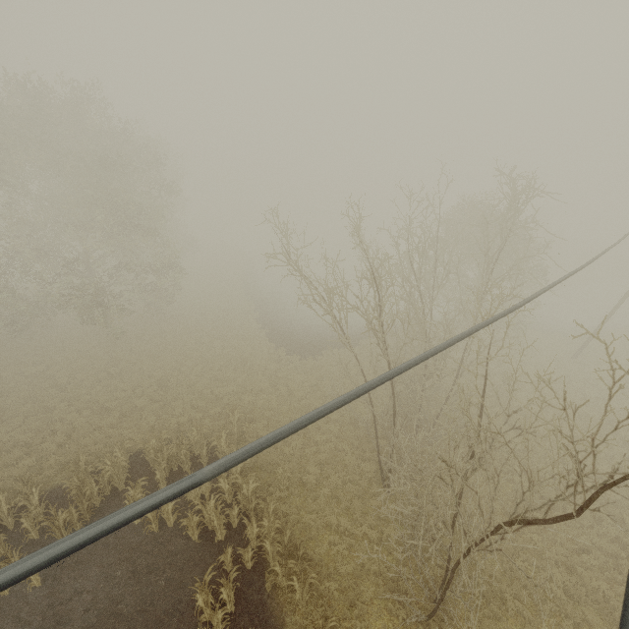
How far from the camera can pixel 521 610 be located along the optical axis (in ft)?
31.7

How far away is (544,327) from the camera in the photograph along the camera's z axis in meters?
29.9

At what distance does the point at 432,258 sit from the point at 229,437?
20.5 m

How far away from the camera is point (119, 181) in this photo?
862 inches

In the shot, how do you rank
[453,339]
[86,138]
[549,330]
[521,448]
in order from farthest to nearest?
[549,330]
[86,138]
[521,448]
[453,339]

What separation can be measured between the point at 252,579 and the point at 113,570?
4.79 m

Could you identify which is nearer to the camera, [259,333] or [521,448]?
[521,448]

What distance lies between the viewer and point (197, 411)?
17594 mm

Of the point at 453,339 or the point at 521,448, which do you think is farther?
the point at 521,448

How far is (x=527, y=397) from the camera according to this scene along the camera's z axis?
63.4 feet

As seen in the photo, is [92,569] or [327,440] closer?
[92,569]

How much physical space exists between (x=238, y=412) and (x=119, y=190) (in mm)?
17079

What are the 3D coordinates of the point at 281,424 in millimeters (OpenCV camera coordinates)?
(-1778, 5918, 16984)

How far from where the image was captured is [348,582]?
404 inches

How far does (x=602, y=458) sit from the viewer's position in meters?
15.0

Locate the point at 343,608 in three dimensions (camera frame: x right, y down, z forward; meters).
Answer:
(0.90, 9.17, 9.80)

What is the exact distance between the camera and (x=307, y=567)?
418 inches

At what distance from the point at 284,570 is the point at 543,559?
9182 mm

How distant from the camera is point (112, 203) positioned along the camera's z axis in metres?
20.5

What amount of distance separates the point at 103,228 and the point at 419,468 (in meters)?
25.1

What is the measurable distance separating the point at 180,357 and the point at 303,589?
58.6ft

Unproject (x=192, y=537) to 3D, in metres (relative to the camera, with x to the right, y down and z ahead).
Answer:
(-4.50, 8.19, 11.57)

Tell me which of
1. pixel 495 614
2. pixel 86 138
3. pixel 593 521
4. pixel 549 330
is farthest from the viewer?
pixel 549 330
